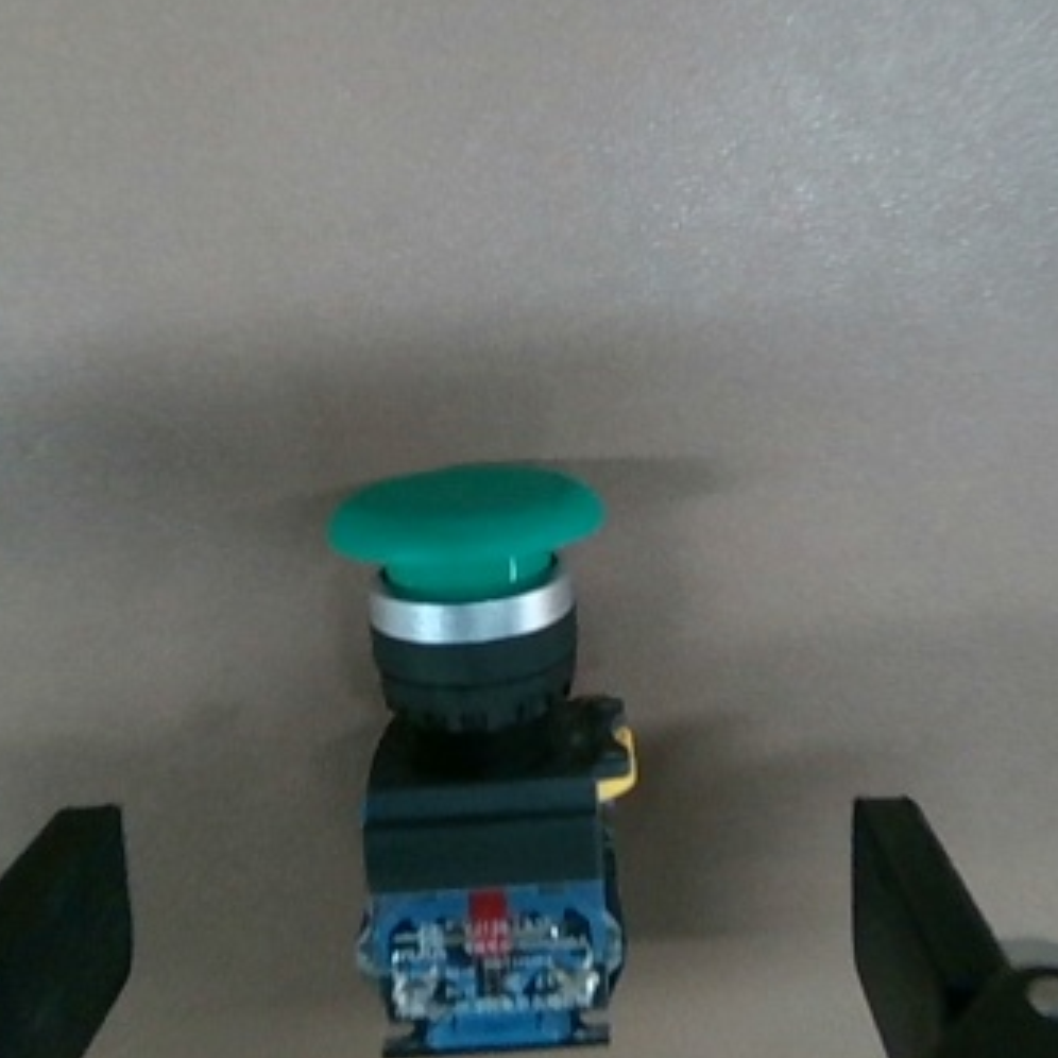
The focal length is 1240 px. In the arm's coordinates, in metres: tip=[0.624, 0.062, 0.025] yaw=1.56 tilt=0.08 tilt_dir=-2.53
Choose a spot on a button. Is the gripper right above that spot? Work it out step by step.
Button: at (476, 772)
Spot straight below the gripper: (490, 823)
Gap right in the image ~ -0.002 m
Gap up in the image ~ 0.005 m
Image right, in the arm's axes = (cos(yaw), sin(yaw)) = (cos(1.56), sin(1.56)) = (0.011, 1.000)
Image up, in the arm's axes = (-sin(yaw), cos(yaw)) = (-1.000, 0.011)
Move = gap right * image right + gap up * image up = -0.002 * (0.011, 1.000) + 0.005 * (-1.000, 0.011) = (-0.005, -0.002) m
Target = tip + move = (0.624, 0.062) + (-0.005, -0.002) = (0.619, 0.060) m
Distance to move = sqrt((-0.005)**2 + (-0.002)**2) = 0.005 m
Lined up (within 0.02 m)? 0.005 < 0.02, so yes
